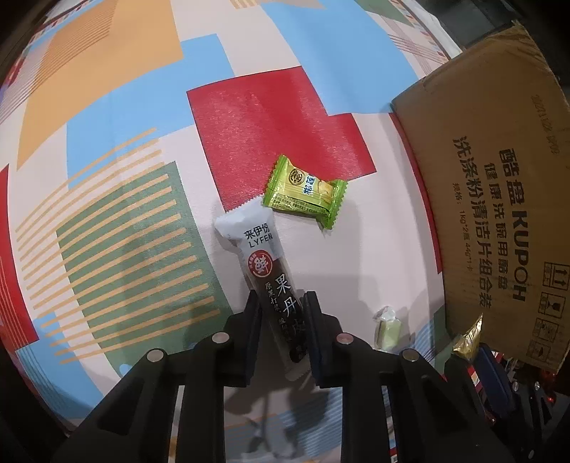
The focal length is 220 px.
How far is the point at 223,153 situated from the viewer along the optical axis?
119 mm

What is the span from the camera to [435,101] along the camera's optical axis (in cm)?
10.2

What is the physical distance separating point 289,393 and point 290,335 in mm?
65

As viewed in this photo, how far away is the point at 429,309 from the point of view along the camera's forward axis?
0.163m

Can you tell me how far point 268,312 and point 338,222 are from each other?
0.230ft

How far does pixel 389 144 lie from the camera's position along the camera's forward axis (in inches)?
5.71

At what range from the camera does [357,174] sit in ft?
0.454

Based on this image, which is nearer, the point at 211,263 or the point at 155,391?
the point at 155,391

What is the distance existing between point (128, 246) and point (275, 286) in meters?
0.091

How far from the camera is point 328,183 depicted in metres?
0.121

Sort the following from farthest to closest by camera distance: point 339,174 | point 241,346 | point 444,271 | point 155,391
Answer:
1. point 444,271
2. point 339,174
3. point 241,346
4. point 155,391

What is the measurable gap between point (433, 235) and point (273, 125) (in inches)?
6.20

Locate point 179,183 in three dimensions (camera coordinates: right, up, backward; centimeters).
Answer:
(-6.0, 3.4, -11.4)

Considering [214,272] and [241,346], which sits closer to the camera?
[241,346]

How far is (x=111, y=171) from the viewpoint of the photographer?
0.102 m

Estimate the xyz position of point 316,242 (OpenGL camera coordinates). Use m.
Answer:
(0.021, 0.000, -0.133)

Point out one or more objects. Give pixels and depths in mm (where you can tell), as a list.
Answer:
- long black-and-white snack bar (265,265): 111 mm
- green-wrapped snack (305,192): 119 mm
- cardboard box (498,185)
- tablecloth (106,177): 102 mm

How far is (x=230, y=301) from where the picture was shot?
0.123 m
